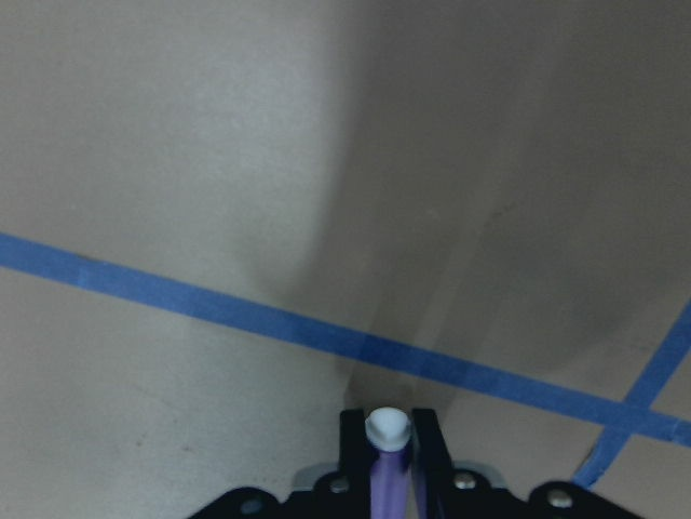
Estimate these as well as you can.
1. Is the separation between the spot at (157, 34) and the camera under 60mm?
No.
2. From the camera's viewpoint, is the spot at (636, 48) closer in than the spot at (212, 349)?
Yes.
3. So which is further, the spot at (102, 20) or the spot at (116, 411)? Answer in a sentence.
The spot at (116, 411) is further away.
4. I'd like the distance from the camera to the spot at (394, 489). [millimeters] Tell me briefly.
112mm or so.
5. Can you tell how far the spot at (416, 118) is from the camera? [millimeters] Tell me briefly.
Roughly 122mm from the viewpoint.
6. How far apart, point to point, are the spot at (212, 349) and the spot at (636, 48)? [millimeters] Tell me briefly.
Estimated: 135mm.
